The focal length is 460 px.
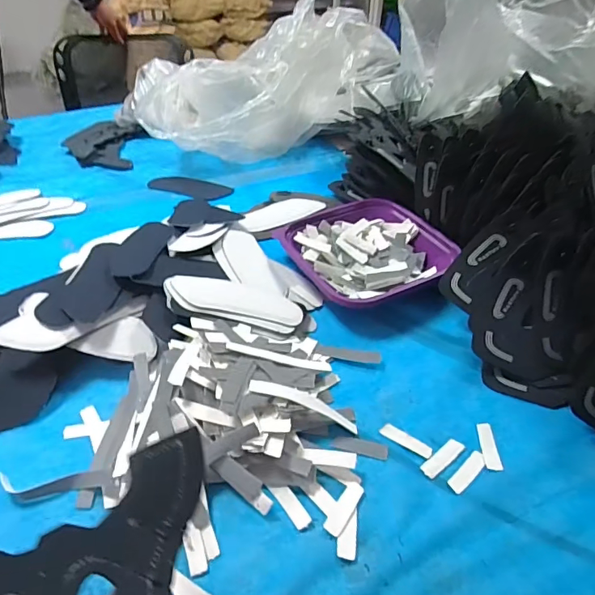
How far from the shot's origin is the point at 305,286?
1.792ft

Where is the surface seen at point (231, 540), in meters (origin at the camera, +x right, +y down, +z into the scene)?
(-0.049, 0.183, 0.339)

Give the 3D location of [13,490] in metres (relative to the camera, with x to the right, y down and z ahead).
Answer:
(-0.231, 0.157, 0.361)

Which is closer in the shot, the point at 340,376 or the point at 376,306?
the point at 340,376

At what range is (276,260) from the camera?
0.583m

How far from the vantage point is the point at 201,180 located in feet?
2.431

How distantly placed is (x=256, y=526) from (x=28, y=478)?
0.640 feet

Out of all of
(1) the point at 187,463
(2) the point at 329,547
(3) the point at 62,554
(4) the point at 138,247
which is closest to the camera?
(3) the point at 62,554

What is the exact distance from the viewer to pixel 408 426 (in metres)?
0.413

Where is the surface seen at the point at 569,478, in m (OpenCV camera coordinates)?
(0.223, 0.149, 0.380)

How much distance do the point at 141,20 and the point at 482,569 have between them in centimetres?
261.5

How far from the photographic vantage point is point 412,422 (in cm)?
41.7

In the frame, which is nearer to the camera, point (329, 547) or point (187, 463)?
point (187, 463)

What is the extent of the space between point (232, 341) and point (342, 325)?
133mm

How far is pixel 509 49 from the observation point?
812mm

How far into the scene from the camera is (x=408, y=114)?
812mm

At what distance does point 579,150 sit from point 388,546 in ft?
1.545

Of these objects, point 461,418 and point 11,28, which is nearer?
point 461,418

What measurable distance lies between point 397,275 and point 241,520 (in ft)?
1.011

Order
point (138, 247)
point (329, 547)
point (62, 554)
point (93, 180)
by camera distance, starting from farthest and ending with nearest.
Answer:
point (93, 180) > point (138, 247) > point (329, 547) > point (62, 554)

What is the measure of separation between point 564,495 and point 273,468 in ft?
0.770

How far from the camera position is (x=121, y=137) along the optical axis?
839 mm

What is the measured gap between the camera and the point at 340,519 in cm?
34.9
